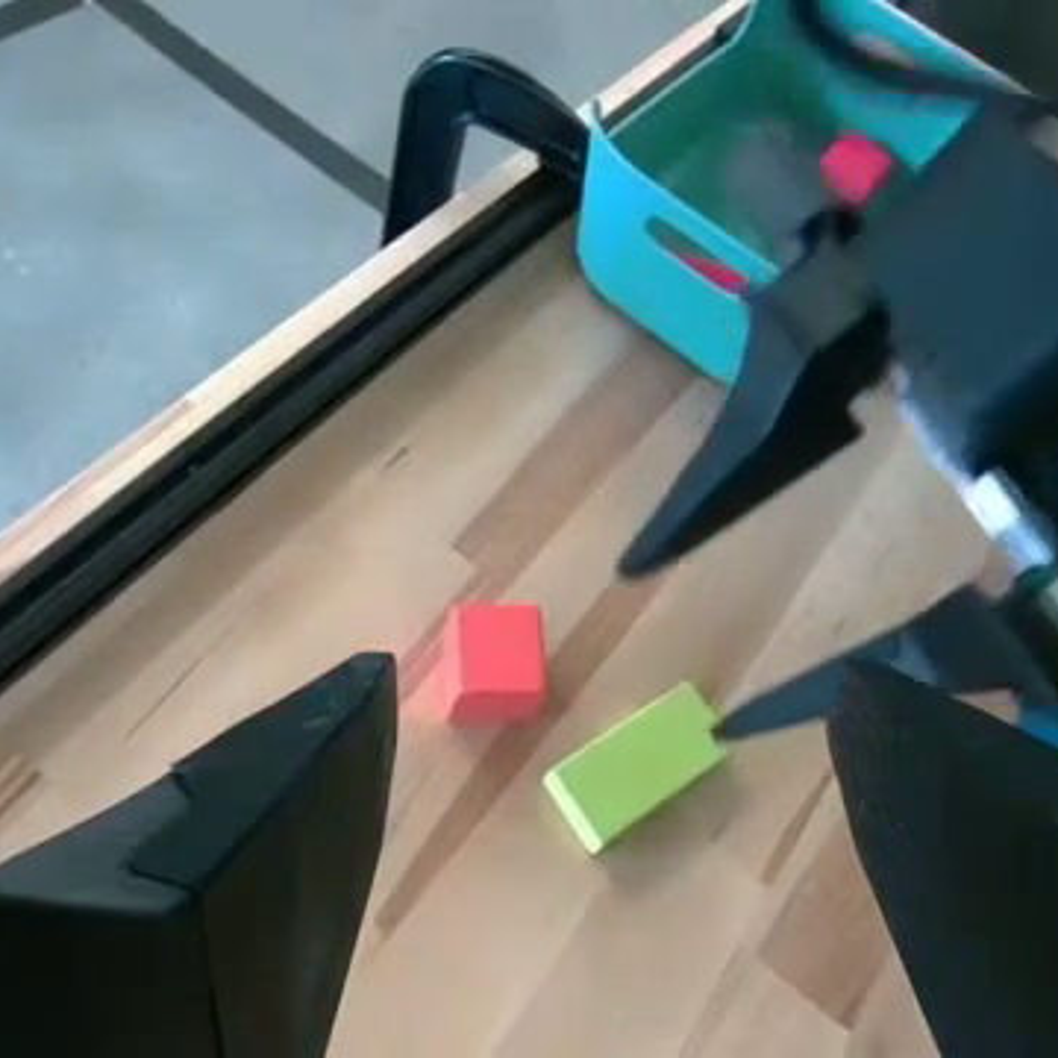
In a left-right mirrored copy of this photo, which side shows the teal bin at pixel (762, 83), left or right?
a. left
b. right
a
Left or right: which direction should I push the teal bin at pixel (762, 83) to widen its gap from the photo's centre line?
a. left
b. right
b
